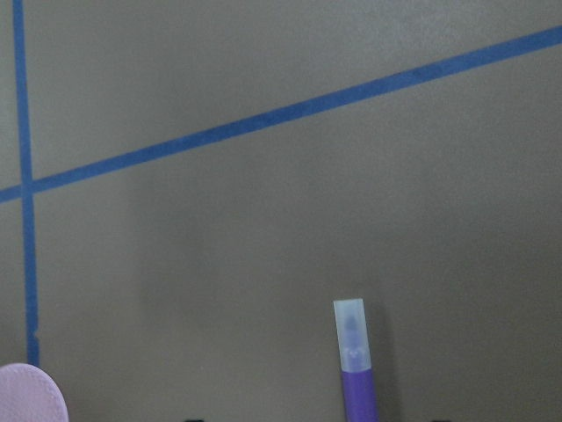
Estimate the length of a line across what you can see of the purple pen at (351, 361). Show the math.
Real size ≈ 1.5 cm
Edges: (341, 363), (370, 359)
Apparent size = sqrt((370 - 341)^2 + (363 - 359)^2) = 29 px
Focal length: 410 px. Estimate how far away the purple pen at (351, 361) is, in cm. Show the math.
Distance from the camera = focal length * real size / apparent size = 410 * 1.5 / 29 = 21.2 cm
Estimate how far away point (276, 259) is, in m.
0.238
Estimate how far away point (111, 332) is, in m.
0.258
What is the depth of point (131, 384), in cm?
24.9
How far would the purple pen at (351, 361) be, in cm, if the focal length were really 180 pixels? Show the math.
Distance from the camera = focal length * real size / apparent size = 180 * 1.5 / 29 = 9.3 cm
